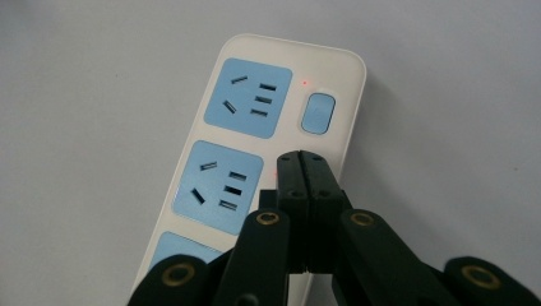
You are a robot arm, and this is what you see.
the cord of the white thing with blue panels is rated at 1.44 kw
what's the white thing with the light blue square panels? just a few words a power strip
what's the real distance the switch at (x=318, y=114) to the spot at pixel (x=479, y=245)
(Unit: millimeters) Approx. 91mm
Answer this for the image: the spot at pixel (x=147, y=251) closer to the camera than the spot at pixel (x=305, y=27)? Yes
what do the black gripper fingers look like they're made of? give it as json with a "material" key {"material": "plastic"}
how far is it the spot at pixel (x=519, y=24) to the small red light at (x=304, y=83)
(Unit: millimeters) Approx. 113mm
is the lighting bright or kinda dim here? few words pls kinda dim and greyish
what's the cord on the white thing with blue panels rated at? it's rated at 1.44 kw.
